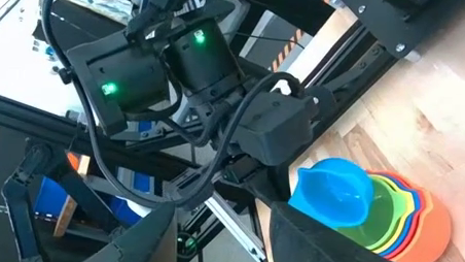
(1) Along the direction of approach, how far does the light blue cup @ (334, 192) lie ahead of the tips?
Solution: 16.3 cm
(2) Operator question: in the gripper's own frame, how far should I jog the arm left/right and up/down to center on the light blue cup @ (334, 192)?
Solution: Right: 10.8 cm and down: 6.9 cm
